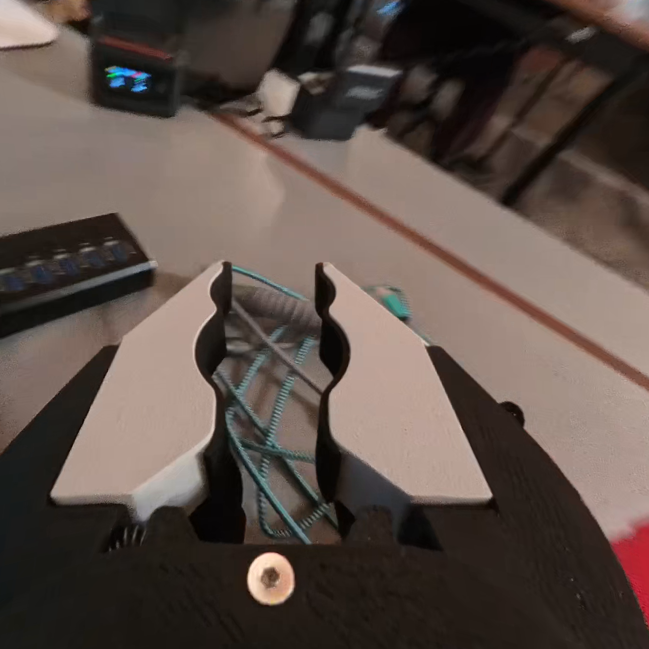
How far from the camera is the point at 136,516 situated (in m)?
0.062

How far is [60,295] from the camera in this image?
18.6 centimetres

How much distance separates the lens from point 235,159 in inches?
13.80

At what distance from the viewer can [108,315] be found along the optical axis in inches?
8.38

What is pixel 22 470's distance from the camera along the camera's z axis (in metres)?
0.063

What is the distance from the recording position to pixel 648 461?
0.327 meters

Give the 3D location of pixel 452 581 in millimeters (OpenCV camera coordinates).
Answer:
(15, 32, 54)

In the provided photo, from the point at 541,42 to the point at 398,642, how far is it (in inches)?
63.60

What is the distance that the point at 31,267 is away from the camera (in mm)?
184

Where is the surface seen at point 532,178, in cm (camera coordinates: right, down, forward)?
(84.3, -62.3, 177.3)

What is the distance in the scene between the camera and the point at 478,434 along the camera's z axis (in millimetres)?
79

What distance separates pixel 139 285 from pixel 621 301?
48.3 cm

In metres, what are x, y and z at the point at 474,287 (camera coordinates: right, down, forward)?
(0.129, -0.035, 0.377)

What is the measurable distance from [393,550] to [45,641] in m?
0.042

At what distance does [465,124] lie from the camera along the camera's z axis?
1.874 m
